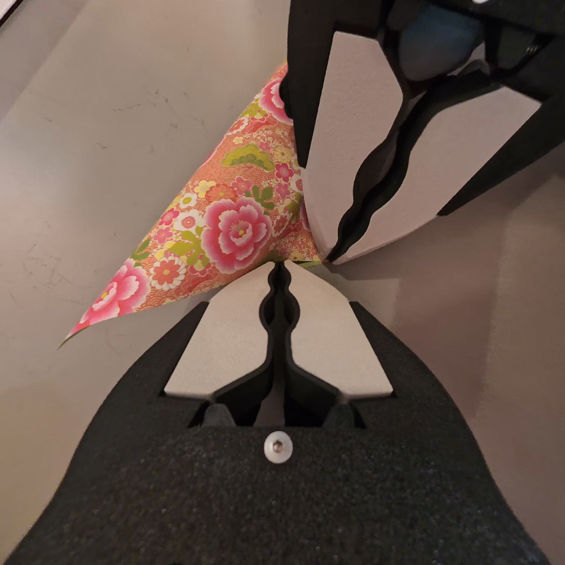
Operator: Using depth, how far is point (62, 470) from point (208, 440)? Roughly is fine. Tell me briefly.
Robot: About 16 cm, straight-line.
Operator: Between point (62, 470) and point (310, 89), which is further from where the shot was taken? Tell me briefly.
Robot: Point (62, 470), by depth.
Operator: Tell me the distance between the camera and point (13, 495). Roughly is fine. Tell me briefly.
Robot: Estimated at 14 cm.
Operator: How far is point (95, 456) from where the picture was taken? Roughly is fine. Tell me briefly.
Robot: Estimated at 5 cm.
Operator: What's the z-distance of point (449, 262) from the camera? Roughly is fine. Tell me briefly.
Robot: 14 cm, roughly.
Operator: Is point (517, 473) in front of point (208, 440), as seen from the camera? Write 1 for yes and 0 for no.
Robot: 0
